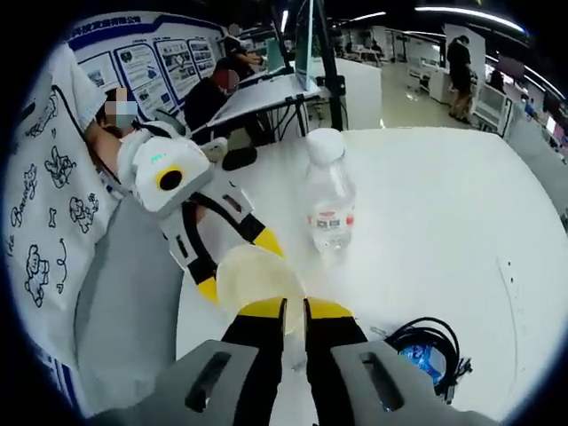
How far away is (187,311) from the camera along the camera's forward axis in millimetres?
247

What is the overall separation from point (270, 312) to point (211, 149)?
1.063 m

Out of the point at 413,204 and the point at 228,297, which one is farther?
the point at 413,204

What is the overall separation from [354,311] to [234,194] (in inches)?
7.84

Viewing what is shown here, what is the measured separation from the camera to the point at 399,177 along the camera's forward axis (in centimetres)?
33.5

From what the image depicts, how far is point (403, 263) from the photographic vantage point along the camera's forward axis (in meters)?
0.233

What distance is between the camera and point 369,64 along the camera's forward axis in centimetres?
342.3

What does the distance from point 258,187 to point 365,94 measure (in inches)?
69.83

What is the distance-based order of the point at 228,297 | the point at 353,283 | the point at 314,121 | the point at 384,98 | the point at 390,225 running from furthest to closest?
the point at 384,98
the point at 314,121
the point at 390,225
the point at 353,283
the point at 228,297

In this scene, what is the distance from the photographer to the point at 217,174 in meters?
0.186

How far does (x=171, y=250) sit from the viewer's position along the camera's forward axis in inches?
6.32

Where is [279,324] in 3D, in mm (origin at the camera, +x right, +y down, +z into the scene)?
(-6, 50, 75)

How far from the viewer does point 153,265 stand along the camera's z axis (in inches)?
10.19

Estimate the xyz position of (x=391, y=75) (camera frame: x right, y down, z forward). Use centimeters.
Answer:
(258.7, -367.8, 337.3)

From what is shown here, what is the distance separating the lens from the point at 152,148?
12.0 centimetres

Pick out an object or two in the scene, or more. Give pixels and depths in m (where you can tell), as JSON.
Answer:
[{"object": "white table", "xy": [426, 177], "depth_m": 0.321}, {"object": "cup", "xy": [255, 277]}]

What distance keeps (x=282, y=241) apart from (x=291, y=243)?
1.5 cm

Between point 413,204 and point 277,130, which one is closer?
point 413,204
